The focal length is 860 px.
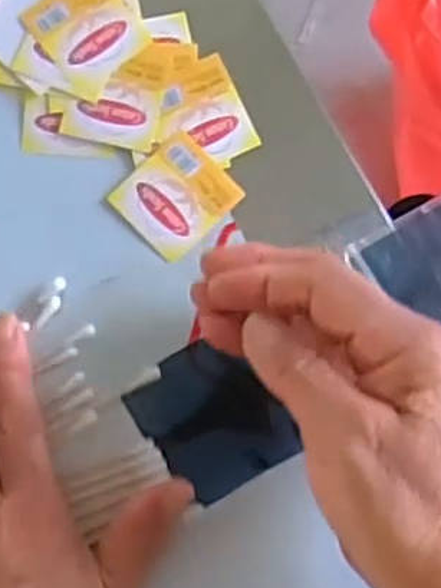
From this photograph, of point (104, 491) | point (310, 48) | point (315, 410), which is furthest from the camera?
point (310, 48)

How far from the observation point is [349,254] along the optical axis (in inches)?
14.18

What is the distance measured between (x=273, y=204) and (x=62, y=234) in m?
0.090

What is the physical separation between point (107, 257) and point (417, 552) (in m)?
0.171

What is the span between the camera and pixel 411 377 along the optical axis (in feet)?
0.901

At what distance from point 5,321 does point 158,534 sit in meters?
0.103

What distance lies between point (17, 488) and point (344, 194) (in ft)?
0.587

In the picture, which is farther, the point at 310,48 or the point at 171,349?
the point at 310,48

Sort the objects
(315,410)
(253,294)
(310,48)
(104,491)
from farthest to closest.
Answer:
(310,48), (104,491), (253,294), (315,410)

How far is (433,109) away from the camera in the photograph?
0.600 m

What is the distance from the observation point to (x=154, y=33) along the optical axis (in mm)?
370

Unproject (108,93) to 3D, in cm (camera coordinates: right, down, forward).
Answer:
(-4.7, -8.4, 36.5)

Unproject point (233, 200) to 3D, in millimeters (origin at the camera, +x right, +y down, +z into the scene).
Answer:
(5, -39, 365)

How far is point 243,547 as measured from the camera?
34.6 centimetres

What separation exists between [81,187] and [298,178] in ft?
0.299

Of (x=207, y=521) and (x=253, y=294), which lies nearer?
(x=253, y=294)

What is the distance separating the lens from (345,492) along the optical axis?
0.889ft

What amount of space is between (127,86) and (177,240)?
0.225ft

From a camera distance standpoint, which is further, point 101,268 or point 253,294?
point 101,268

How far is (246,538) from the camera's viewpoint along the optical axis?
346 mm

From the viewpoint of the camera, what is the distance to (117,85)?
14.40 inches

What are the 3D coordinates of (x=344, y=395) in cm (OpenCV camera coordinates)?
(3.9, 3.2, 27.3)

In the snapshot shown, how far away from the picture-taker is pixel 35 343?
13.68 inches
